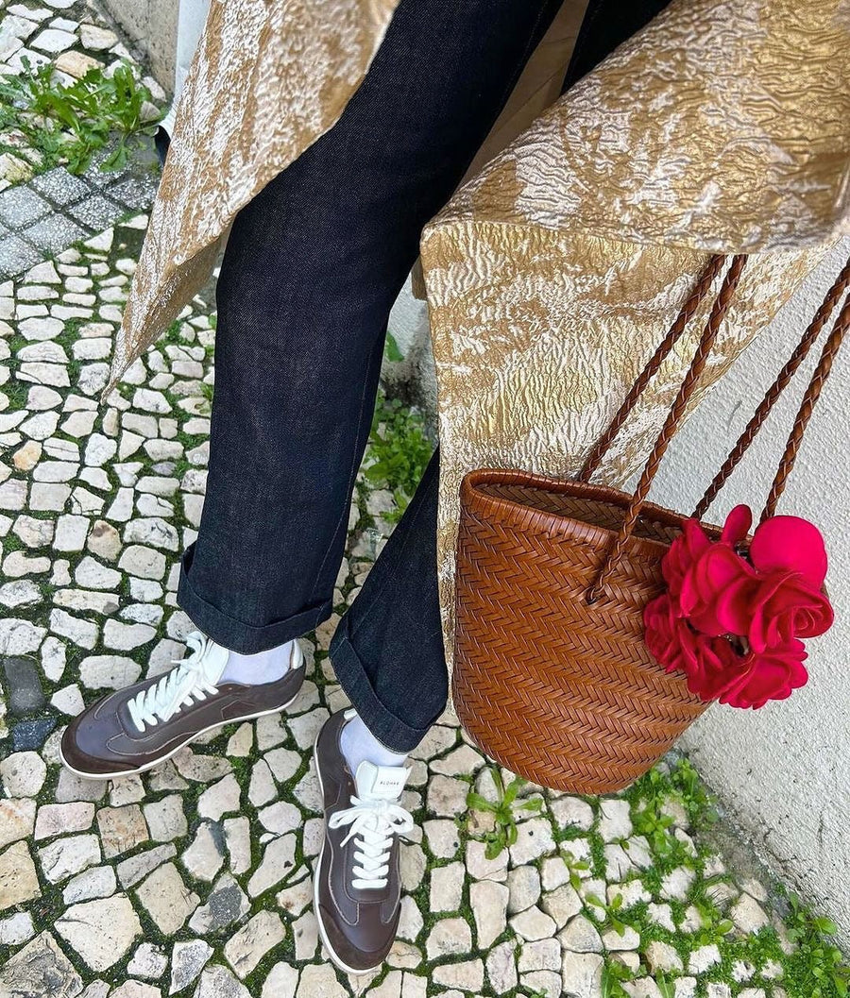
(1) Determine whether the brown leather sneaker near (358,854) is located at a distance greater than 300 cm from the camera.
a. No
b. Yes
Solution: a.
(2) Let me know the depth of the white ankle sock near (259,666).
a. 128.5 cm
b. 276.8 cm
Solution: a.
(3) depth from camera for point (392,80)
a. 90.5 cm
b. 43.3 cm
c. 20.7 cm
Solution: a.
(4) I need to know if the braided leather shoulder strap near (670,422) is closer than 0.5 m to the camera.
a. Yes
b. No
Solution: b.
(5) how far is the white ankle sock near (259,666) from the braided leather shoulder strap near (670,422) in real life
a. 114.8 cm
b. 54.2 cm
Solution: b.
